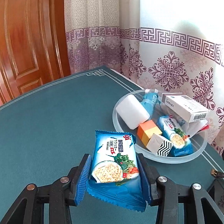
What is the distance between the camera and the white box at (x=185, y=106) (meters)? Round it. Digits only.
0.19
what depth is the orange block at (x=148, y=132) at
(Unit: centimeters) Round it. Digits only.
21
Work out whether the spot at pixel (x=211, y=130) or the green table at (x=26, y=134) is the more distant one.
green table at (x=26, y=134)
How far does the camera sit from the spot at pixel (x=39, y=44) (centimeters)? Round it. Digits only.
60
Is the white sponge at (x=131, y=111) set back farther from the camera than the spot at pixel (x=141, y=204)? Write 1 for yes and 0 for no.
1
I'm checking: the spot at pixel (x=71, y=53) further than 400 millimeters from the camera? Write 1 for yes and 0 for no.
1
